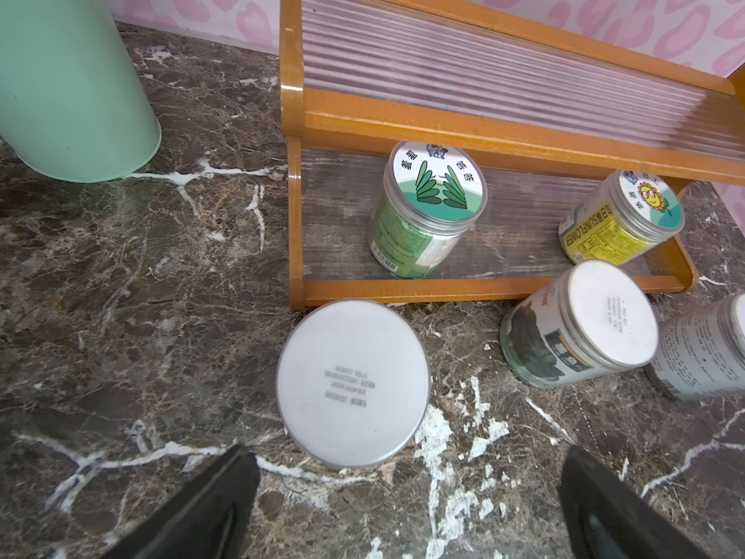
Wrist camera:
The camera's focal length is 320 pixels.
Q1. Sideways adjustment for the leaf jar near 436,195 (m)?
A1. 0.023 right

Q2. How far do I shift left or right to line up with the plain white lid near 596,281 (m)?
A2. 0.154 right

Q3. If the end effector travels 0.3 m straight along where it's pointed, does it stop short of the plain white lid near 596,281? (Y/N)
A3. N

Q4. How far ahead, along the approach direction, is the sunflower jar near 628,216 from the gripper fingers (m)?
A4. 0.238

Q5. Give me the side offset to the sunflower jar near 628,216, measured from the fingertips. [m]
A5. 0.216 right

